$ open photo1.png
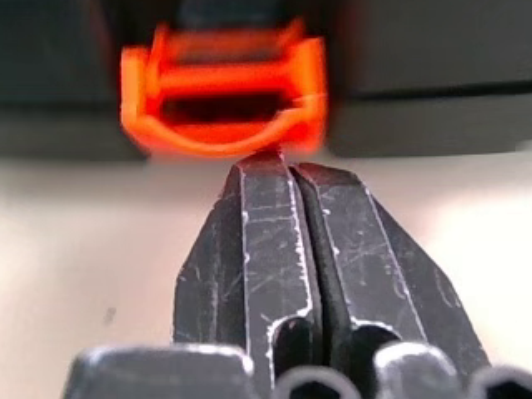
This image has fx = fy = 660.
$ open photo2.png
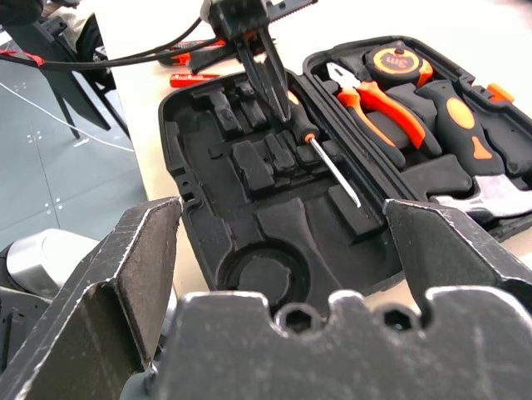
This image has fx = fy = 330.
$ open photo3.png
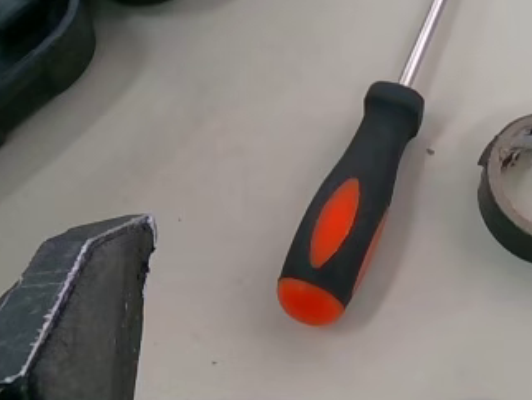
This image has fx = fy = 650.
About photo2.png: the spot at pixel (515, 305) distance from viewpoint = 5cm.
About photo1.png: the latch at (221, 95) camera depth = 9cm.
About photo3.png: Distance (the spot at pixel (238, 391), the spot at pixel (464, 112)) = 13cm.
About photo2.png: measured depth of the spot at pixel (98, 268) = 6cm.
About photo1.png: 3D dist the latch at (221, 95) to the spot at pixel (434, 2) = 3cm.
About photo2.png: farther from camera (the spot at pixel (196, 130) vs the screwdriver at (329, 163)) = The spot at pixel (196, 130).
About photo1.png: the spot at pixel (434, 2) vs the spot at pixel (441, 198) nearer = The spot at pixel (434, 2).
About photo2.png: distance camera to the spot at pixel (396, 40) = 36cm.
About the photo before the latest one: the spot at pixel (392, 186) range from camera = 24cm.
